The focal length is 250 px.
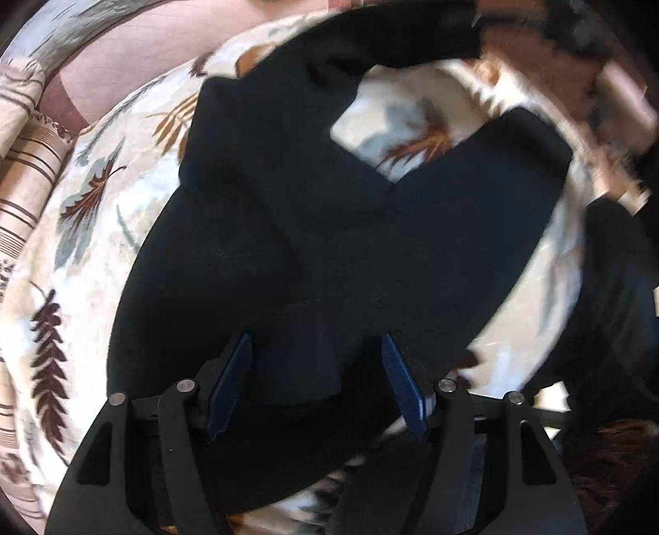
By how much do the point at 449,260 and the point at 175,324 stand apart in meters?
0.171

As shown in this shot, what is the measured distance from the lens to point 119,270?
0.154 m

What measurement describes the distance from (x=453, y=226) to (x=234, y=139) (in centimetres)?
17.0

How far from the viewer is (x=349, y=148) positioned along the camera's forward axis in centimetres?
18.4

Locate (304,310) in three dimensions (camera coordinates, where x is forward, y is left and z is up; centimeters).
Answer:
(13.6, 0.6, -2.3)

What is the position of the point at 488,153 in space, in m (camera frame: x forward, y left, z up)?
(0.175, -0.157, 0.105)

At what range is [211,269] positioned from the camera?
0.141m

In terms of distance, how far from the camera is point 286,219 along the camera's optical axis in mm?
154

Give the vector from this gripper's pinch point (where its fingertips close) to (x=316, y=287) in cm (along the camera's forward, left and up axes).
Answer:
(1.0, 0.0, 2.4)

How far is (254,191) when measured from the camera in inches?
6.28

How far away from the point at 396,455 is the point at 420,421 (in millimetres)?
77

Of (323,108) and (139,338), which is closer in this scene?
(139,338)

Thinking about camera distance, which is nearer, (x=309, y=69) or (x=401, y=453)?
(x=401, y=453)

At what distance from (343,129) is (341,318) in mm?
158

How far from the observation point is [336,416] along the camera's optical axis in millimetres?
118

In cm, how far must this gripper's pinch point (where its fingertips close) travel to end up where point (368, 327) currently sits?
2.9

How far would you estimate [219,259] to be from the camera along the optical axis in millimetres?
143

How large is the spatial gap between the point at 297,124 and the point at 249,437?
0.726 ft

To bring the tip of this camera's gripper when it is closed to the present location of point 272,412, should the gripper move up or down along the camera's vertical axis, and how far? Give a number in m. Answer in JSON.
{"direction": "down", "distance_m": 0.042}

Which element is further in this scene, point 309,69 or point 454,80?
point 454,80

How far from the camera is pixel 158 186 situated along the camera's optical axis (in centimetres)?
17.9

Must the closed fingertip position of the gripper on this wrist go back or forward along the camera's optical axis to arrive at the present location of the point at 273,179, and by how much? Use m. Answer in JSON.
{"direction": "forward", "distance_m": 0.032}

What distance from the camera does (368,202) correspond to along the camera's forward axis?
15.8 centimetres

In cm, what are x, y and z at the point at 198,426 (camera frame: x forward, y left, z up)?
(5.6, 3.4, -4.5)

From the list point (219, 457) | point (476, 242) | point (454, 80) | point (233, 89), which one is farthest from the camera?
point (454, 80)

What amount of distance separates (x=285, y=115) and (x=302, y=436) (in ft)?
0.745

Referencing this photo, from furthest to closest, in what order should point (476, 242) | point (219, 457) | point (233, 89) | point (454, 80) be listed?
point (454, 80)
point (233, 89)
point (476, 242)
point (219, 457)
